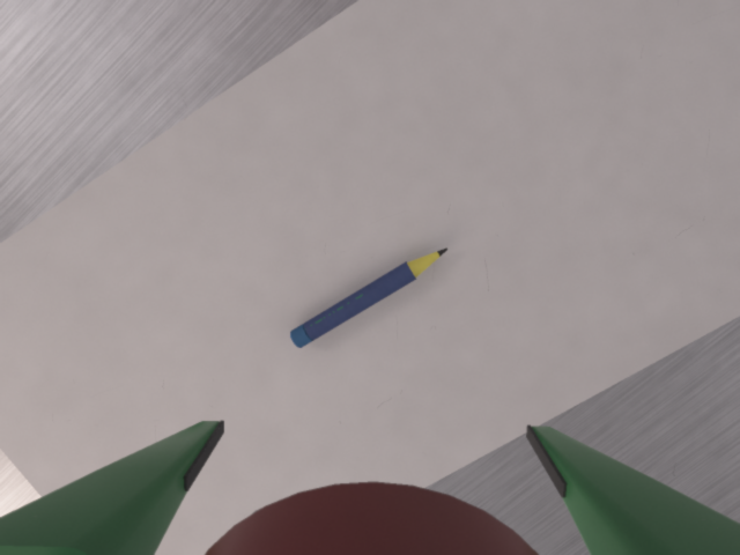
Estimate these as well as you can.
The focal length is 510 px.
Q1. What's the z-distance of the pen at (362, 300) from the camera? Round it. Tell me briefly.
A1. The distance from the camera to the pen at (362, 300) is 26 cm.

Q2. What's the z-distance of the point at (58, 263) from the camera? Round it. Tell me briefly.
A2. The distance from the camera to the point at (58, 263) is 26 cm.

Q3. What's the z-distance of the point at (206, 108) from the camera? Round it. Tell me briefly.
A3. The distance from the camera to the point at (206, 108) is 25 cm.

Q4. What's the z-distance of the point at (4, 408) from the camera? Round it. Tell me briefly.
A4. The distance from the camera to the point at (4, 408) is 28 cm.

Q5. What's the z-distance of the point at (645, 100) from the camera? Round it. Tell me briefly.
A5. The distance from the camera to the point at (645, 100) is 25 cm.

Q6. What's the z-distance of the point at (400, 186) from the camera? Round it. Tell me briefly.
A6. The distance from the camera to the point at (400, 186) is 26 cm.

